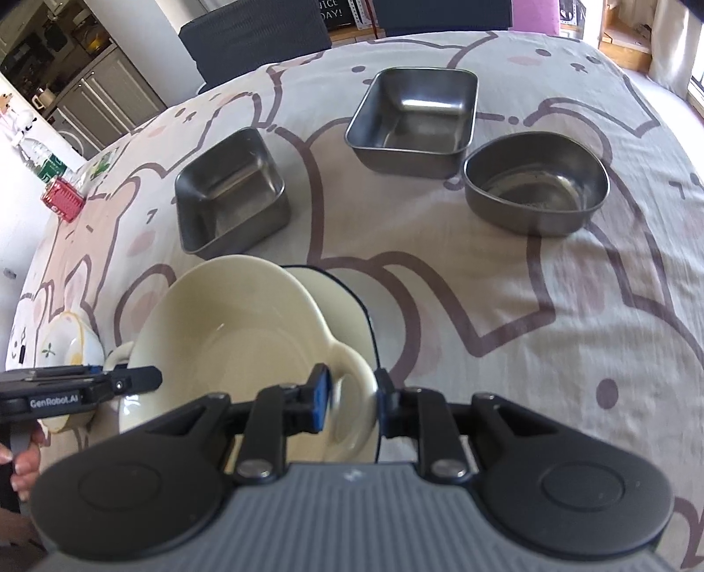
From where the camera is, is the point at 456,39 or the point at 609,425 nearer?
the point at 609,425

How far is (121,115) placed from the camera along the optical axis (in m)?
1.79

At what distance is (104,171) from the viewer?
0.49 m

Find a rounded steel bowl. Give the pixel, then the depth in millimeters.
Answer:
[536,185], 228 millimeters

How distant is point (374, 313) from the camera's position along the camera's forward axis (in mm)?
232

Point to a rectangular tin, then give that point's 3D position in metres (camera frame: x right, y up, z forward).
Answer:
[413,118], at (0.064, 0.185, 0.297)

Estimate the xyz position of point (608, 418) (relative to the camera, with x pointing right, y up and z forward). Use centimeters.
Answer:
(17.1, -8.0, 15.7)

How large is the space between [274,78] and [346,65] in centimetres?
11.5

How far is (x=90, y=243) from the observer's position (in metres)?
0.40

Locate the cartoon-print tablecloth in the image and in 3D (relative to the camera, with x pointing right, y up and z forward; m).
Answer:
(549, 330), at (0.134, -0.022, 0.192)

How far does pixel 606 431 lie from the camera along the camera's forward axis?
15.4 cm

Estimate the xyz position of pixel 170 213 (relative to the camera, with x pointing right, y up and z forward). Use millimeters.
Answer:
(-221, 104, 346)

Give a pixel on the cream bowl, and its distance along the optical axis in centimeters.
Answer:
(247, 343), 19.2 centimeters

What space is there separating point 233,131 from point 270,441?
1.407ft

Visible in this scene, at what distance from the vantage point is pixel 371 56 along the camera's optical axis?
1.227 feet

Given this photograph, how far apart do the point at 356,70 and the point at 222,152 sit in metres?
0.22

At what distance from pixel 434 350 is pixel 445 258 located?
6.9cm

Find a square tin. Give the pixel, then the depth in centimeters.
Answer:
(231, 188), 32.9 centimeters

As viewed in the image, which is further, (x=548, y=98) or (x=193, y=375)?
(x=548, y=98)

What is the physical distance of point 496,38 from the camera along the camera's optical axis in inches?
13.31

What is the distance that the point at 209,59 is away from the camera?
2.206 ft

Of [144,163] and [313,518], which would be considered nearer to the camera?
[313,518]
